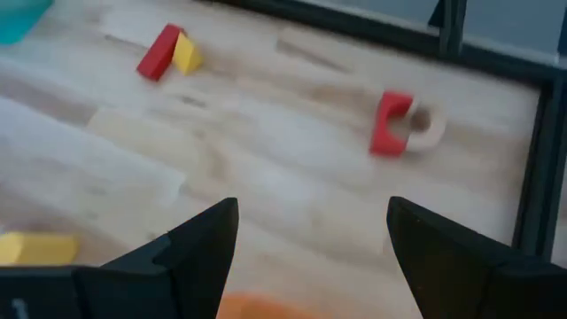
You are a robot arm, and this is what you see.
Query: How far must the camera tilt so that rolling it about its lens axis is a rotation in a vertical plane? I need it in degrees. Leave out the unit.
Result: 70
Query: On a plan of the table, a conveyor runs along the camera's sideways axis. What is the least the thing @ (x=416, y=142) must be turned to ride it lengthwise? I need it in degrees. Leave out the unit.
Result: 53
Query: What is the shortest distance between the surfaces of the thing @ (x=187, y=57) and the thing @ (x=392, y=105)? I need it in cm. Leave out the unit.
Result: 21.7
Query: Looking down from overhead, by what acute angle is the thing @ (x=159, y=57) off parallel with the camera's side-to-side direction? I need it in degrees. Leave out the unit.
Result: 65
